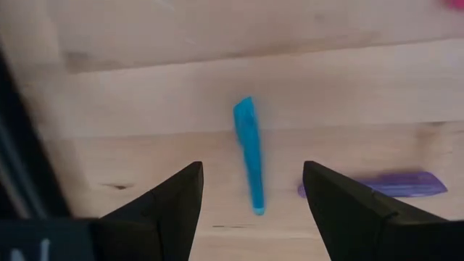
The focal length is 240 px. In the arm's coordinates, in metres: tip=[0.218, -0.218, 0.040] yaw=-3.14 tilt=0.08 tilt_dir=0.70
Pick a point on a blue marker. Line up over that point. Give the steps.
Blue marker: pixel (245, 118)
Spot straight below the gripper: (254, 132)
Gap right in the picture ≈ -0.006 m
Gap up in the picture ≈ 0.010 m
Picture right, in the arm's axes = (cos(yaw), sin(yaw)) = (cos(-3.14), sin(-3.14)) = (-1.000, -0.002)
Picture up, in the arm's axes = (-sin(yaw), cos(yaw)) = (0.002, -1.000)
Move = gap right × picture right + gap up × picture up = -0.006 × (-1.000, -0.002) + 0.010 × (0.002, -1.000) = (0.006, -0.010) m
New position = tip + move = (0.218, -0.218) + (0.006, -0.010) = (0.224, -0.228) m
Distance to move = √(0.006² + (-0.010)²) = 0.012 m
Lined up to begin with (within 0.02 m)? 0.012 < 0.02, so yes
